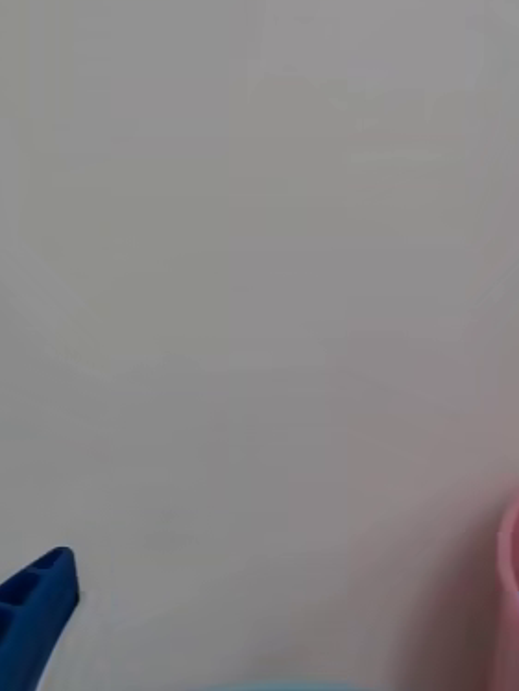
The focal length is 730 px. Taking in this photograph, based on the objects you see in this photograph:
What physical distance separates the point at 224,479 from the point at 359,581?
0.267ft

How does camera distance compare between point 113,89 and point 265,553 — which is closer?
point 113,89

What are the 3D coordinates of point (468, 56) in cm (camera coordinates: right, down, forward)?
(6.8, -9.4, 23.3)

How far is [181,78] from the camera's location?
213 mm

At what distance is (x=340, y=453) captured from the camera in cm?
26.9

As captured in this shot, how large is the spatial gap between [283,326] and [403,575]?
0.13 meters

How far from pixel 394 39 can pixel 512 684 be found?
0.732ft

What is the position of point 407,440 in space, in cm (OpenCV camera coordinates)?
(5.7, 3.7, 27.8)

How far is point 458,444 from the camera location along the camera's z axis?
28.7 cm

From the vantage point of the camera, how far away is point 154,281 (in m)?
0.23

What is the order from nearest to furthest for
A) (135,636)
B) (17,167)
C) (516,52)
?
(17,167) → (516,52) → (135,636)

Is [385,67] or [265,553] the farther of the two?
[265,553]

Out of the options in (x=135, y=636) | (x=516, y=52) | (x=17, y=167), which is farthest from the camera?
(x=135, y=636)

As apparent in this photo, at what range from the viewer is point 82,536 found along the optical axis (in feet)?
0.80

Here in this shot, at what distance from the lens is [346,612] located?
0.30m

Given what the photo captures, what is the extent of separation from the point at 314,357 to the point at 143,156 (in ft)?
0.29

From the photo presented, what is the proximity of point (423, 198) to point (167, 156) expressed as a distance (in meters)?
0.09

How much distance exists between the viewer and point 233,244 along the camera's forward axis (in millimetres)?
229

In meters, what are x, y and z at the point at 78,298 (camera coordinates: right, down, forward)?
(-0.053, -0.014, 0.220)

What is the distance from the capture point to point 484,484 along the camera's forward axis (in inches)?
11.82

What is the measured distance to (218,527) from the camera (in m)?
0.26

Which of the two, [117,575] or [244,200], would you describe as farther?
[117,575]
